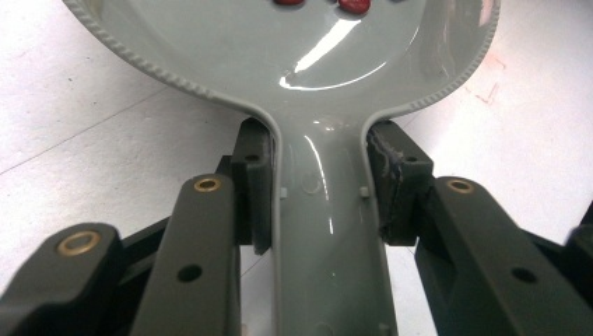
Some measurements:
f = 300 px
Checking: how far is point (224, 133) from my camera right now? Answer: Roughly 14.8 centimeters.
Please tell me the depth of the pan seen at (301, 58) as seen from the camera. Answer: Estimated at 12.7 centimeters.
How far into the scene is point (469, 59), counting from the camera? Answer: About 10.8 centimeters from the camera.
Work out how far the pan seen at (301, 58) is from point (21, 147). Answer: Straight line: 12.2 centimeters.
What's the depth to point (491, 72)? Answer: Roughly 20.6 centimeters.
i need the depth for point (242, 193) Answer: 8.1 centimeters.
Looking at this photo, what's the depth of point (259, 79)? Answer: 12.0 centimeters.
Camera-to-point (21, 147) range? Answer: Maybe 12.5 centimeters.
